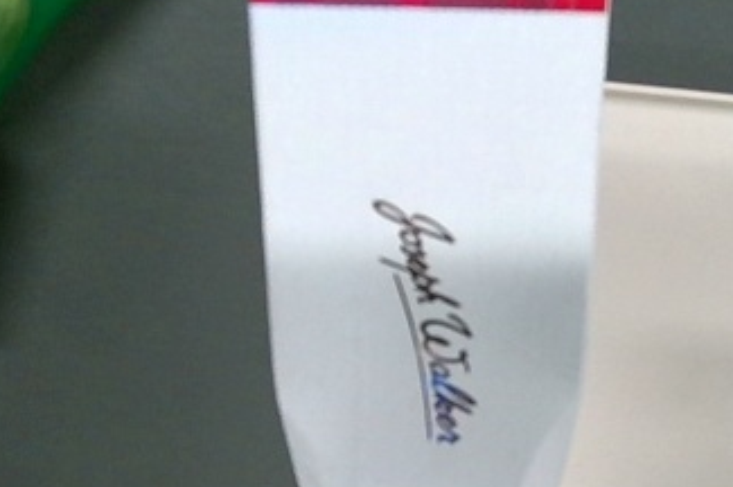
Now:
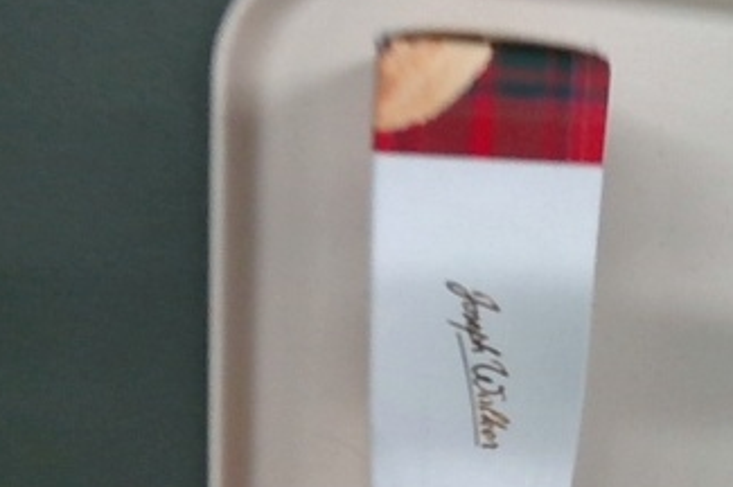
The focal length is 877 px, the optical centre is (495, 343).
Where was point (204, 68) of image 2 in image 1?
hidden
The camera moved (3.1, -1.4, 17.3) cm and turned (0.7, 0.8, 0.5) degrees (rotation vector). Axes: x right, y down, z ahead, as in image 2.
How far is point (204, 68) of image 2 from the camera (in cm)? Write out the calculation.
In image 1: hidden, so can't triangulate
Estimated depth ≈ 21.2 cm
